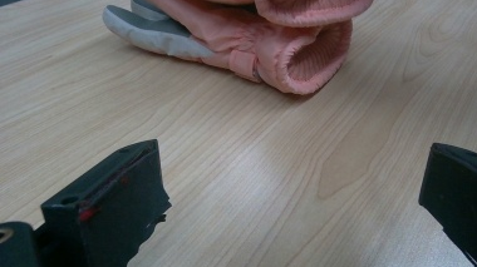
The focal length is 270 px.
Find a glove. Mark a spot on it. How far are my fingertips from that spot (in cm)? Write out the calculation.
Where the fingertips would meet: pixel (289, 161), depth ≈ 11.4 cm
Glove: pixel (290, 58), depth ≈ 18.2 cm
Ahead = object depth − fingertip depth = 18.2 − 11.4 = 6.8 cm
Right of the fingertips ≈ 0.7 cm
Down from the fingertips ≈ -6.4 cm
Straight-line distance = √(ahead² + right² + down²) = √(6.8² + 0.7² + (-6.4)²) = 9.4 cm
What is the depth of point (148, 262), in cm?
12.4
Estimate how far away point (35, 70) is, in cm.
24.1
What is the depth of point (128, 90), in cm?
21.5
